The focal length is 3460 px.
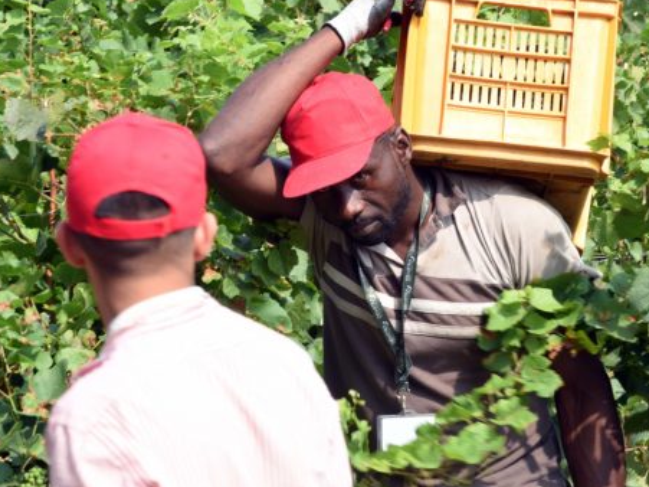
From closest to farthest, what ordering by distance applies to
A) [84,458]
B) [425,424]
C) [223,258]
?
1. [84,458]
2. [425,424]
3. [223,258]

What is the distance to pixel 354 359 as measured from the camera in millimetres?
7049

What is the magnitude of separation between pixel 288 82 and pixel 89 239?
2.51 meters

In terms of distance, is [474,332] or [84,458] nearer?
[84,458]

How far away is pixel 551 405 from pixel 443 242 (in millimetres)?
1194

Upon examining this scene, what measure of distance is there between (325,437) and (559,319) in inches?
87.7

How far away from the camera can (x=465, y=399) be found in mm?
6282

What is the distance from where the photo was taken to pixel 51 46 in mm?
9784

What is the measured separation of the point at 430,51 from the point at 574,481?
91 centimetres

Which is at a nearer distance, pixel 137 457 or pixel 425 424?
pixel 137 457

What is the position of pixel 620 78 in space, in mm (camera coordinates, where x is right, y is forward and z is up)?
(817, 9529, 454)

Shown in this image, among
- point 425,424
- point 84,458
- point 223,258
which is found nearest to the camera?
point 84,458

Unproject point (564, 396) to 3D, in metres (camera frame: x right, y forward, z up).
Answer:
(0.48, 6.90, -0.31)

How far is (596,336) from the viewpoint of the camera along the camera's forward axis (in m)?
6.86

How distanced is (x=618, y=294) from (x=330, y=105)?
67cm

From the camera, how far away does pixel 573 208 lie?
7.05 metres

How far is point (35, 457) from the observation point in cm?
729

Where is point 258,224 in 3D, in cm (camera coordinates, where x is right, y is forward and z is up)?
(-14, 743, 4)

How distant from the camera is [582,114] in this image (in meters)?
6.86

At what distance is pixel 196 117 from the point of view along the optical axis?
25.9 ft

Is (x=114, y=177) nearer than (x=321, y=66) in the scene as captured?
Yes

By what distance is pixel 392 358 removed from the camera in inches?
271

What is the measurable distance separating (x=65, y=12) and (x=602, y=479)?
4942 millimetres
